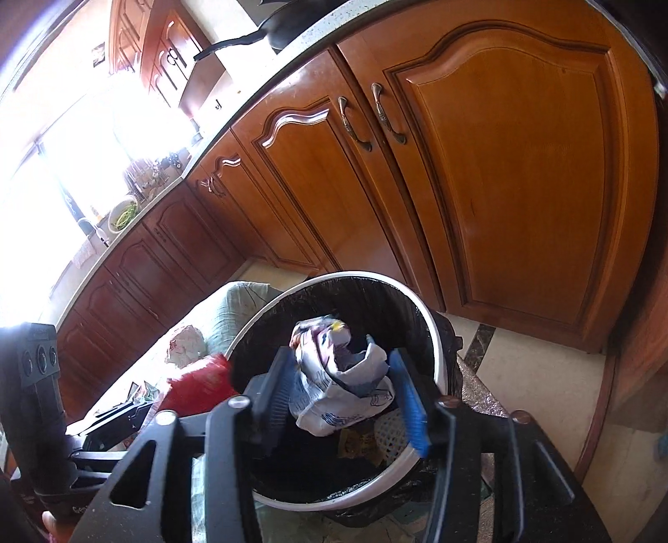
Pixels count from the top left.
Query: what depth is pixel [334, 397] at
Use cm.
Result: Pixel [334, 397] sits about 11.7 centimetres away.
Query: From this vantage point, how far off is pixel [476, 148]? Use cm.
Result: It's roughly 29.1 centimetres from the lens.
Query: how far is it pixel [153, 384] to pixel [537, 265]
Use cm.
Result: Around 69.6 centimetres, point to point.
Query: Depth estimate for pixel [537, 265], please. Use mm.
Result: About 357 millimetres.
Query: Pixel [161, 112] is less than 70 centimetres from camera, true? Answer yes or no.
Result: no
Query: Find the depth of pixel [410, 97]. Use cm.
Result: I'd say 29.0 centimetres.
